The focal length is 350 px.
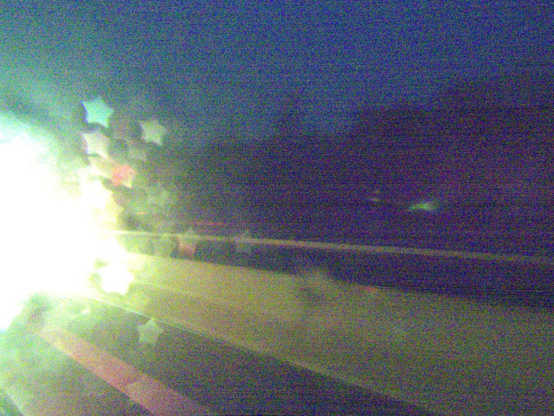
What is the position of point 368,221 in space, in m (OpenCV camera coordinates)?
(6.97, 0.97, 26.88)

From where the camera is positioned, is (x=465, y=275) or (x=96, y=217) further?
(x=96, y=217)

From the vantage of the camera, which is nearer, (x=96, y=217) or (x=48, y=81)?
(x=48, y=81)

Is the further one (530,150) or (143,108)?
(530,150)

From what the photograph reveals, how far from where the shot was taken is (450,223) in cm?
2395

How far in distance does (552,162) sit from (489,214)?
749 cm

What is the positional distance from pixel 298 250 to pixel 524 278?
9.57 ft

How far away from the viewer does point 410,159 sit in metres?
32.0

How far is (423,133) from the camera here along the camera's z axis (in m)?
32.3

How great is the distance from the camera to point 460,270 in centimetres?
421

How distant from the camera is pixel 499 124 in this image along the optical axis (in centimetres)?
2628

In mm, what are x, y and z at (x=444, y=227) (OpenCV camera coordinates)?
(9174, 1040, 19621)

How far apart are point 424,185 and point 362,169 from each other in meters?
6.67

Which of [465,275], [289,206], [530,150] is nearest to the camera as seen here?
[465,275]

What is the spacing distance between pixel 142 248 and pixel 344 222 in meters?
21.3

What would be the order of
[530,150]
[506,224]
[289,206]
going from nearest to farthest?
[506,224] → [530,150] → [289,206]

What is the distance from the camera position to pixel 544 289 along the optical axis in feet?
12.3

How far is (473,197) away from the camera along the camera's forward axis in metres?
27.4

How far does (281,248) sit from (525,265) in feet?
10.7

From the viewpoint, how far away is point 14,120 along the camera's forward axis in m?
1.11

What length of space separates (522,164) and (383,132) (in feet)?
36.1

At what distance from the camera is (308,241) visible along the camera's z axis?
5.54 m

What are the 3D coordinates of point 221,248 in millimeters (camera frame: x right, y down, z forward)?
(-1109, 773, 6766)
